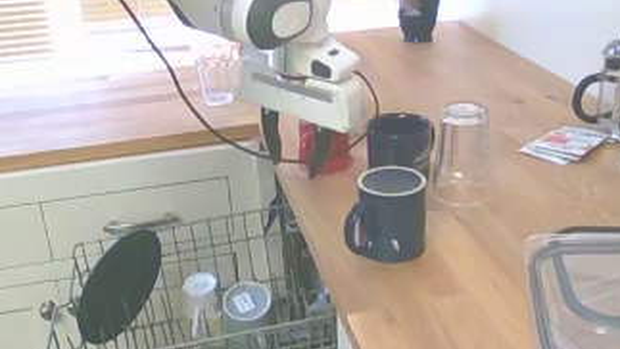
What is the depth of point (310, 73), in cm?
102.5
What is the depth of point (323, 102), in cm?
105.2
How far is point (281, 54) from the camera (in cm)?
102.8
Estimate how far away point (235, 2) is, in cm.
92.5
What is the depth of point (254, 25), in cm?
92.0
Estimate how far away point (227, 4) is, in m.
0.932
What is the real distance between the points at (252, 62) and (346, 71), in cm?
15.5
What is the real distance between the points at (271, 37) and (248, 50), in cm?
18.3
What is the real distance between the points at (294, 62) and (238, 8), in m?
0.135
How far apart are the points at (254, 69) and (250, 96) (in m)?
0.044
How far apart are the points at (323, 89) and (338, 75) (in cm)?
4.0
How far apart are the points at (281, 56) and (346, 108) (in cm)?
11.4
